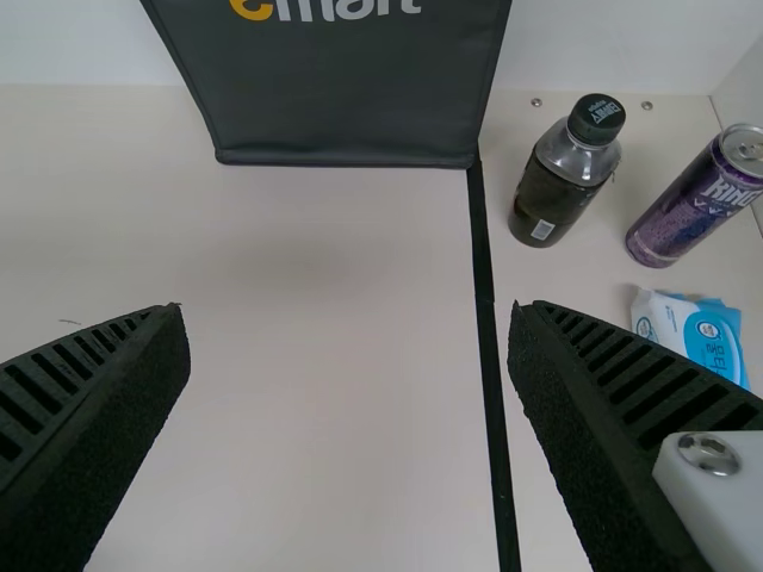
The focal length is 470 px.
Can the hand, opened 8cm, get around the dark bottle near 576,155? yes
What's the distance from my viewpoint to the purple can near 721,181 (centimetres)? Number only. 37.2
